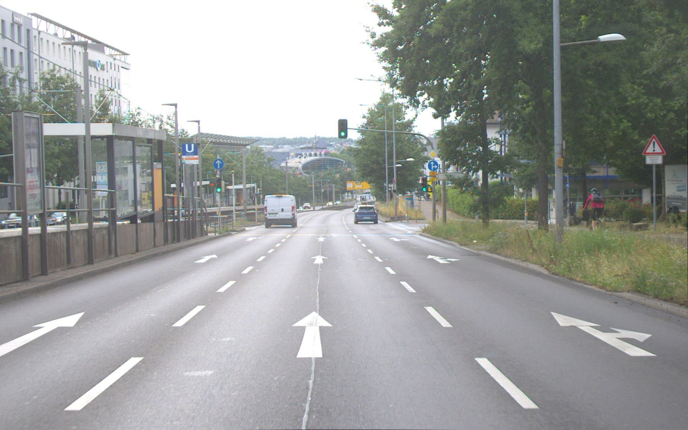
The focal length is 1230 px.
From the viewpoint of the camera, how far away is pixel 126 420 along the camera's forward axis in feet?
28.2

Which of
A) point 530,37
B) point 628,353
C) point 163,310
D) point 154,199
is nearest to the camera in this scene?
point 628,353

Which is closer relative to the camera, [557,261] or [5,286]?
[5,286]

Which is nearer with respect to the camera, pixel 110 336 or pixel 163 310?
pixel 110 336

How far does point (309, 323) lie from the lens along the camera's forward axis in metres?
15.4

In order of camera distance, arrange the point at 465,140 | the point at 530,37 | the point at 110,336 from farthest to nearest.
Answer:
the point at 465,140
the point at 530,37
the point at 110,336

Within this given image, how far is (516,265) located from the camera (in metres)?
29.5

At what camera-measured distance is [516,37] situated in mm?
31670

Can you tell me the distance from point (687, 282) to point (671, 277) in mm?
507

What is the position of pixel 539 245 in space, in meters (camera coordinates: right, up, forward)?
(5.07, -0.89, 31.48)

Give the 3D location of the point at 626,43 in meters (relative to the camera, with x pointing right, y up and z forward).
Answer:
(7.84, 4.56, 33.79)

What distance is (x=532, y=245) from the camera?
33649mm

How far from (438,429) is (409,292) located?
12481mm

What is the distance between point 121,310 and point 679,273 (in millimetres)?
8191

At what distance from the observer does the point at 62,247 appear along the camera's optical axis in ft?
79.8

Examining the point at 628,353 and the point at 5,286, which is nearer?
the point at 628,353

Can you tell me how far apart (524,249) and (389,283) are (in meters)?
10.1

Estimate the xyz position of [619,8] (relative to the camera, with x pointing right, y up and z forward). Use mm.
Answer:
(7774, 5629, 34395)

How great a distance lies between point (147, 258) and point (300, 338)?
18041 millimetres

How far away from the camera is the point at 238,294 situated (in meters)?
20.3

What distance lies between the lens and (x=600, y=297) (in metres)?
19.6

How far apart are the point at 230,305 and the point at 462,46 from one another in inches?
733

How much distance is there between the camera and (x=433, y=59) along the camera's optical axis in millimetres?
35446
